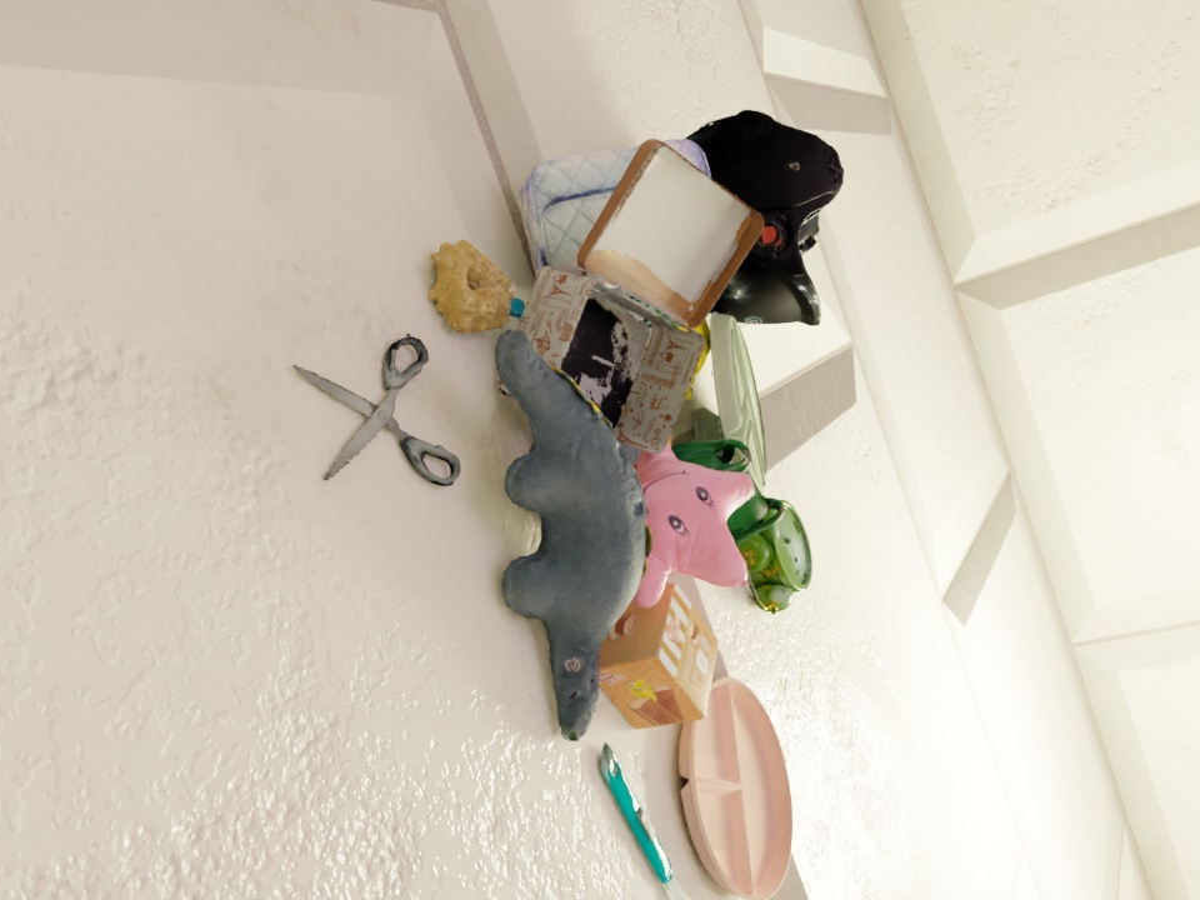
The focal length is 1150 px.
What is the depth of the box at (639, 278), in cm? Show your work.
Opposite edges: (681, 148), (580, 390)
Physical size ≈ 24.5 cm
Size in pixels = √((681 - 580)² + (390 - 148)²) = 262 px
Depth = focal length × physical size / size in pixels = 1150 × 24.5 / 262 = 107.5 cm
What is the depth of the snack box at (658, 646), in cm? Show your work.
Opposite edges: (667, 584), (667, 725)
Physical size ≈ 13.4 cm
Size in pixels = 725 - 584 = 141 px
Depth = focal length × physical size / size in pixels = 1150 × 13.4 / 141 = 109.3 cm
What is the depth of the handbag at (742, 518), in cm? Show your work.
Opposite edges: (697, 441), (760, 534)
Physical size ≈ 12.3 cm
Size in pixels = √((760 - 697)² + (534 - 441)²) = 112 px
Depth = focal length × physical size / size in pixels = 1150 × 12.3 / 112 = 126.3 cm
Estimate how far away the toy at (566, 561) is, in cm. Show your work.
Opposite edges: (564, 374), (574, 740)
Physical size ≈ 31.5 cm
Size in pixels = √((574 - 564)² + (740 - 374)²) = 366 px
Depth = focal length × physical size / size in pixels = 1150 × 31.5 / 366 = 99.0 cm
